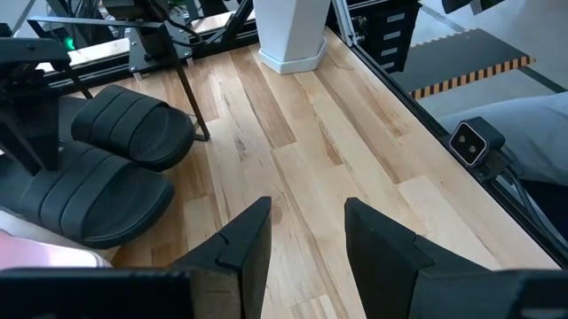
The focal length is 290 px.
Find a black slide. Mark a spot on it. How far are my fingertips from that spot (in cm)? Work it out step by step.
Where the fingertips would meet: pixel (312, 212), depth ≈ 11.0 cm
Black slide: pixel (98, 200), depth ≈ 28.7 cm
Forward = object depth - fingertip depth = 28.7 - 11.0 = 17.7 cm
Right of the fingertips ≈ -19.9 cm
Down from the fingertips ≈ 2.0 cm
Straight-line distance = √(forward² + right² + down²) = √(17.7² + (-19.9)² + 2.0²) = 26.7 cm
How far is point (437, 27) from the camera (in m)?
2.257
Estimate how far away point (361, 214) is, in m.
0.087
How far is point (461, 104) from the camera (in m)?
1.690
